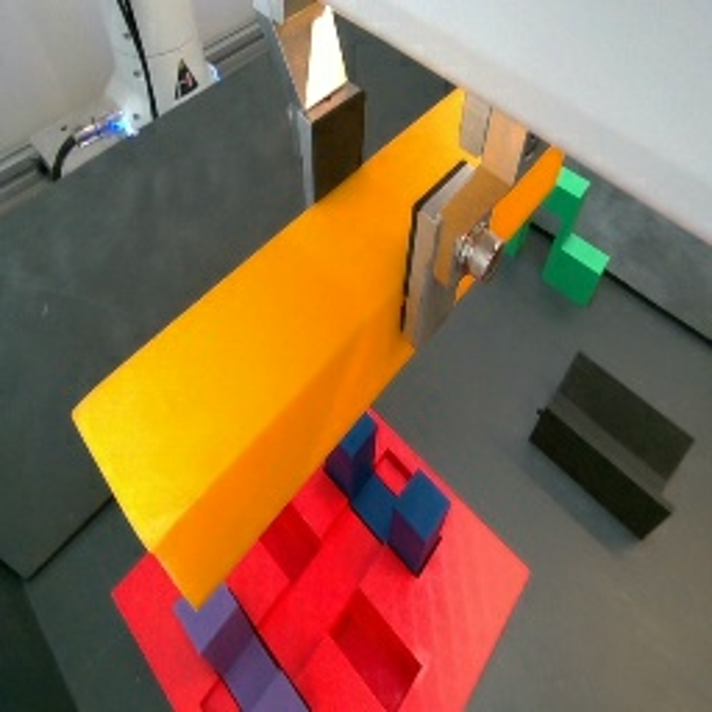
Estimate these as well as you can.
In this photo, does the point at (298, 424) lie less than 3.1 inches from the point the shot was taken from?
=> no
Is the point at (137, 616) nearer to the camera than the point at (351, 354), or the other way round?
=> the point at (351, 354)
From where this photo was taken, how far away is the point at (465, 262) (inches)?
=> 4.8 inches
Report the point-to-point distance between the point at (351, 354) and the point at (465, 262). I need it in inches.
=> 1.6 inches
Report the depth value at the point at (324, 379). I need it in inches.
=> 5.1 inches
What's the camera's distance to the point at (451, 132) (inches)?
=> 7.2 inches
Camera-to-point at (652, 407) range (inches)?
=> 16.8 inches
